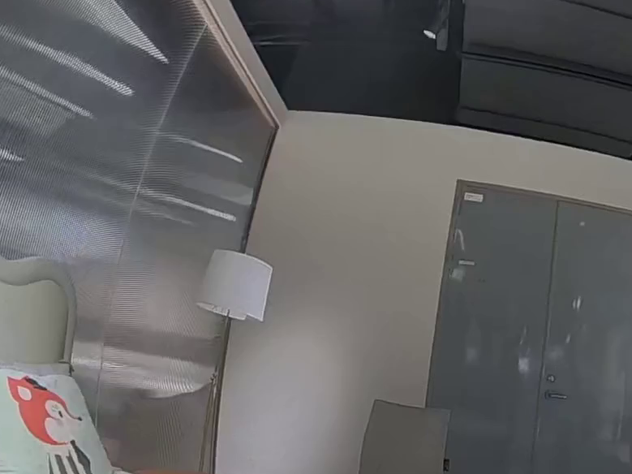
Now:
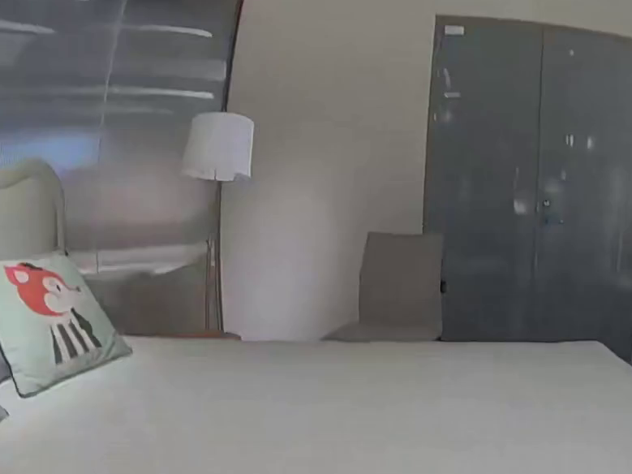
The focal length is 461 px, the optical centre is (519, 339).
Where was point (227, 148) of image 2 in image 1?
[243, 290]
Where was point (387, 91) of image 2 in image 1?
[404, 250]
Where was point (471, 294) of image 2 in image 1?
[472, 459]
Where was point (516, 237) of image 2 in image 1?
[519, 399]
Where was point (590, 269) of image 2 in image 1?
[590, 445]
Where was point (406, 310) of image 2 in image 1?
out of view
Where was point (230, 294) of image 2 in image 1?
[227, 427]
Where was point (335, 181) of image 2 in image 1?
[344, 334]
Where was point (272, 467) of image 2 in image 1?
out of view
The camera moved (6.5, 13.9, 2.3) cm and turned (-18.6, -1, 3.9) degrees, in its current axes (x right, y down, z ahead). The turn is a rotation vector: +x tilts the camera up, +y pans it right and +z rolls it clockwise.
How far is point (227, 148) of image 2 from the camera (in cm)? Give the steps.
Match in image 1: (243, 290)
Lens distortion: too large to triangulate
Depth ≈ 180.7 cm
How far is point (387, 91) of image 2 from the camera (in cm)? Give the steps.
Match in image 1: (404, 250)
Lens distortion: too large to triangulate
Depth ≈ 255.9 cm
